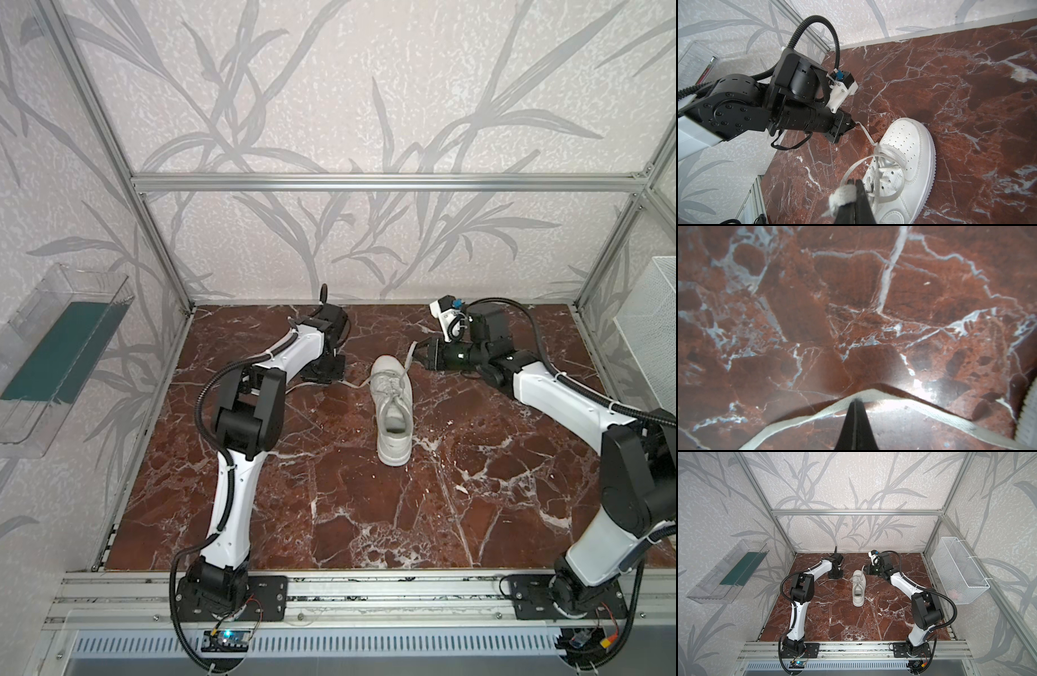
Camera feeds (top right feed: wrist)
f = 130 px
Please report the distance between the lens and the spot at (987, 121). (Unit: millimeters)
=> 202 millimetres from the camera.
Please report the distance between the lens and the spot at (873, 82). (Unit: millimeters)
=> 388 millimetres from the camera.
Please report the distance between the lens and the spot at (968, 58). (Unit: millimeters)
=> 250 millimetres from the camera.
